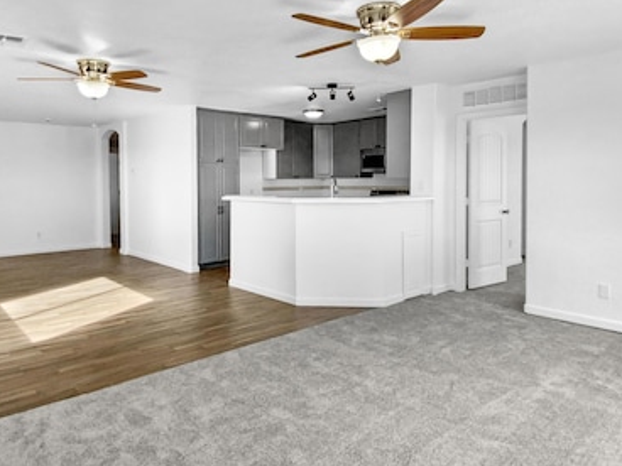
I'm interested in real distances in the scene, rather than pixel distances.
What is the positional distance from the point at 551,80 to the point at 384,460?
13.1 feet

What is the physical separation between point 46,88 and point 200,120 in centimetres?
233

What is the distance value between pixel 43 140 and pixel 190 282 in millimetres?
4848

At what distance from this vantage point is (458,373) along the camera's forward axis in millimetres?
3504

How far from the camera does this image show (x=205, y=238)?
299 inches

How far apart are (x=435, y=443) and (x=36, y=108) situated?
23.2 feet

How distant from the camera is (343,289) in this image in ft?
17.7

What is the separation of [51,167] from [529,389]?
893 cm

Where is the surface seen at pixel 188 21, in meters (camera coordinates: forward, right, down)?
(3.39, -0.89, -1.53)

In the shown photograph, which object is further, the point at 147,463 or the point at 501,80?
the point at 501,80

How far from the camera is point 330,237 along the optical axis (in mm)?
5373

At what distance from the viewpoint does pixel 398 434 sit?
2646mm

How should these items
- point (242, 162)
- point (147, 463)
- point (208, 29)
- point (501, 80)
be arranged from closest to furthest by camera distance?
point (147, 463), point (208, 29), point (501, 80), point (242, 162)

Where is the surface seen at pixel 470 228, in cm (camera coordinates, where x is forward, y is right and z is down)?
(620, 195, -7)

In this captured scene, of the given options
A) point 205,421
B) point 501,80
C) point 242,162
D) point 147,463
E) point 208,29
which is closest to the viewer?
point 147,463

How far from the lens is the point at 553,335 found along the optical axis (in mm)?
4460

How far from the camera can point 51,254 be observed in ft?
28.9

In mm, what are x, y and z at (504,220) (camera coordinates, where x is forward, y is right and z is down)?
(6836, 2603, -187)

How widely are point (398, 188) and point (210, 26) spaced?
407cm

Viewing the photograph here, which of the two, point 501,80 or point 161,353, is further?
point 501,80

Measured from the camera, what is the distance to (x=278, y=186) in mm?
9033

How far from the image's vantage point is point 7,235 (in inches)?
339

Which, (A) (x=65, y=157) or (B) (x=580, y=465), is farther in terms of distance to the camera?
(A) (x=65, y=157)
